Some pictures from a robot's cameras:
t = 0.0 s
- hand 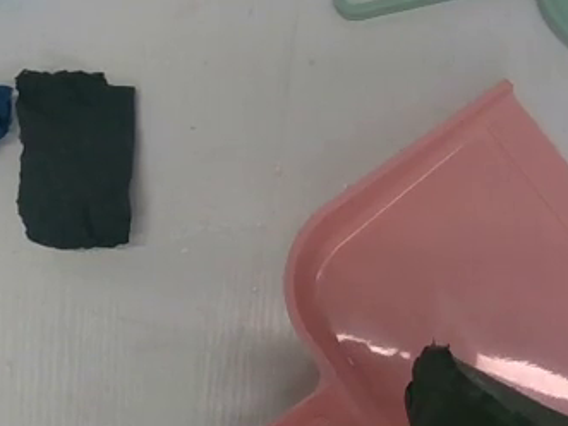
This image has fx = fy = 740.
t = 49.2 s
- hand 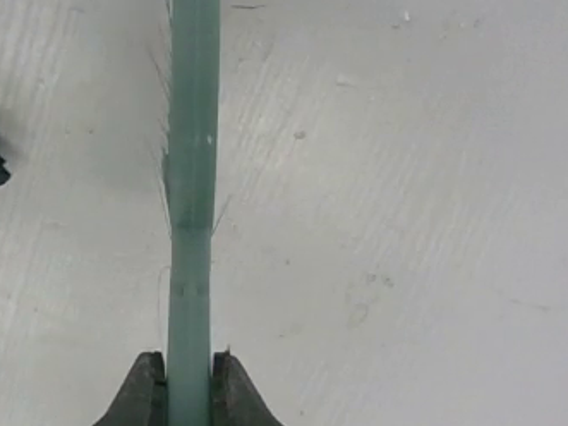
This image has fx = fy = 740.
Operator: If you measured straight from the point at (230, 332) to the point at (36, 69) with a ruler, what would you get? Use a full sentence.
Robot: In the real scene, the point at (230, 332) and the point at (36, 69) are separated by 0.143 m, point to point.
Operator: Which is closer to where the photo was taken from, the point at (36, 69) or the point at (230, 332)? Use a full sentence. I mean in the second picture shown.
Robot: Out of the point at (36, 69) and the point at (230, 332), closest to the camera is the point at (36, 69).
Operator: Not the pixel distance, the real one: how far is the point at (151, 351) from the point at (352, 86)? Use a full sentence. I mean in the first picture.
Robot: The 3D distance between the point at (151, 351) and the point at (352, 86) comes to 0.144 m.
